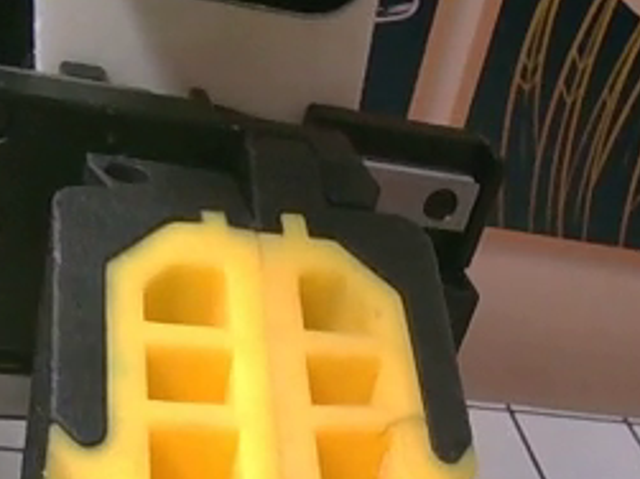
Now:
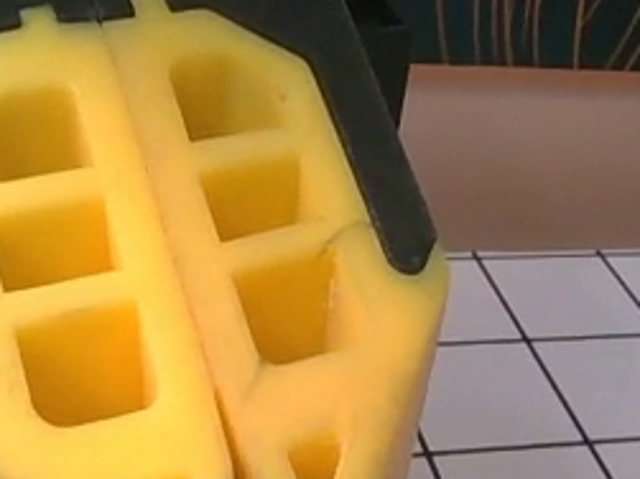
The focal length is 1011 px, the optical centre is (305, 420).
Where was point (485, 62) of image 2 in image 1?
[537, 231]
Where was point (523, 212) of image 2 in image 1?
[557, 373]
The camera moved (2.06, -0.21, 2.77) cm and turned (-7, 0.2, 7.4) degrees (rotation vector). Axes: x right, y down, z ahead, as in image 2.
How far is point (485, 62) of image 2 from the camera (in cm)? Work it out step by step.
Same point in image 1: (537, 231)
Lens distortion: small
With the camera's turn undone = (537, 231) rotated by (7, -0.2, -7.4) degrees = (506, 71)
Disparity in x = 506 - 485 = 21 px
Pixels from centre = 506 - 305 = 201 px
Depth = (focal length * move right - pixels from centre * move ahead) / disparity = (1011 * 2.06 - 201 * 2.77) / 21 = (2082.66 - 556.77) / 21 = 1525.89 / 21 = 72.7 cm
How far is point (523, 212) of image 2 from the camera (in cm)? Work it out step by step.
Same point in image 1: (557, 373)
Lens distortion: small
With the camera's turn undone = (557, 373) rotated by (7, -0.2, -7.4) degrees = (541, 216)
Disparity in x = 541 - 523 = 18 px
Pixels from centre = 541 - 305 = 236 px
Depth = (focal length * move right - pixels from centre * move ahead) / disparity = (1011 * 2.06 - 236 * 2.77) / 18 = (2082.66 - 653.72) / 18 = 1428.94 / 18 = 79.4 cm
